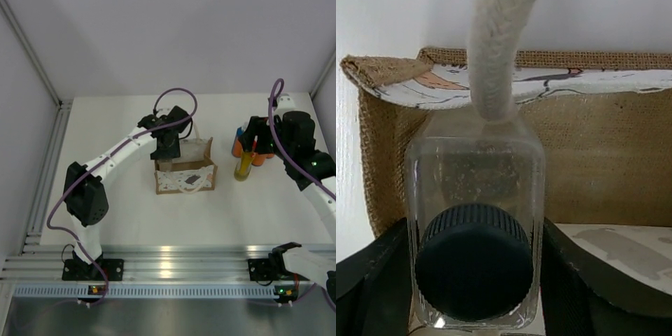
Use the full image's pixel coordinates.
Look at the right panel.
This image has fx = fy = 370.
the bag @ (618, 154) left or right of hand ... Right
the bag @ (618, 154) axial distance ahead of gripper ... 4.2 inches
